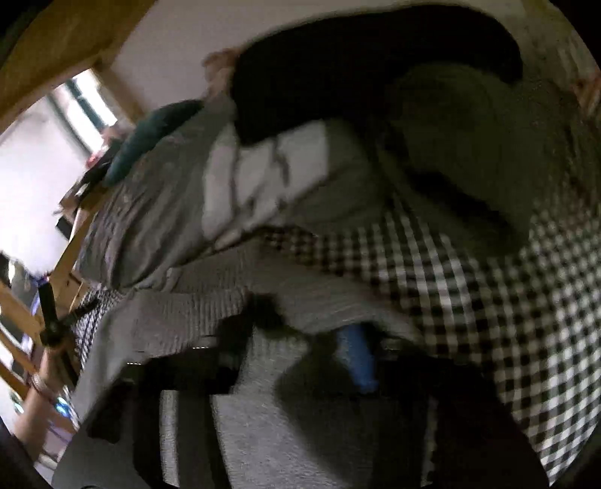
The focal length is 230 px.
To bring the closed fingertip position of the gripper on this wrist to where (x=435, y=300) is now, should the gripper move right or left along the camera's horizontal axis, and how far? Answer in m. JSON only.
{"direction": "right", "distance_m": 0.095}

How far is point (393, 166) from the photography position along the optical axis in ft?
0.513

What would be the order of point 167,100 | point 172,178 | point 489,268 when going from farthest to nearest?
point 167,100, point 172,178, point 489,268

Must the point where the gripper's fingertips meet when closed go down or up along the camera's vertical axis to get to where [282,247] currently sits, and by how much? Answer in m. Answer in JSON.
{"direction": "up", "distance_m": 0.031}

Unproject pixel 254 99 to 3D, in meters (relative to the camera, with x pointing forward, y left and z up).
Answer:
(0.242, 0.058, 0.174)

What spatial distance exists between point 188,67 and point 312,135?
95.7cm

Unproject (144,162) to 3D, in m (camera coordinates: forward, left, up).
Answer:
(0.571, 0.485, 0.247)

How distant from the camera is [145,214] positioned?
13.26 inches

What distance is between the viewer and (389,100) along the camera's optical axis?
0.166m

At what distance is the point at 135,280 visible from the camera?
0.380 meters

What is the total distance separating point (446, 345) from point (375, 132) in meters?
0.179

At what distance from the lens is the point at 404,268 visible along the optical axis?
0.173 m

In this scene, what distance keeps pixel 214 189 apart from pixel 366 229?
6.67 inches

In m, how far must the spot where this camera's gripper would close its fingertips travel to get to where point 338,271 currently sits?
0.084

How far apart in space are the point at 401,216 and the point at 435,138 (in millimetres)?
98

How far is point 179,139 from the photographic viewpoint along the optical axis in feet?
1.773

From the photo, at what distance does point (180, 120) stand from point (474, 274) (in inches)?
34.02

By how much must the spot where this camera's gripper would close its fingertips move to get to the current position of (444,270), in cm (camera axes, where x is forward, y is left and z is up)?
(2.0, -10.6, 1.5)

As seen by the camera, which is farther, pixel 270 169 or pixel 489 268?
pixel 270 169

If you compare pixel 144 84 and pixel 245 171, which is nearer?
pixel 245 171

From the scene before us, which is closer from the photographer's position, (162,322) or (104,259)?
(162,322)

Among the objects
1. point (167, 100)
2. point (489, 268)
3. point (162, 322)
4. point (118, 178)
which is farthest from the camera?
point (167, 100)

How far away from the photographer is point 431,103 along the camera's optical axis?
0.383 ft

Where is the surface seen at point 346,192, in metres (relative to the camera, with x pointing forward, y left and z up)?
(0.212, -0.042, 0.046)

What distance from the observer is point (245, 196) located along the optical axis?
23.3cm

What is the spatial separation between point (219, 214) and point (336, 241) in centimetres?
12.9

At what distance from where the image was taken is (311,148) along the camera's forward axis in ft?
0.690
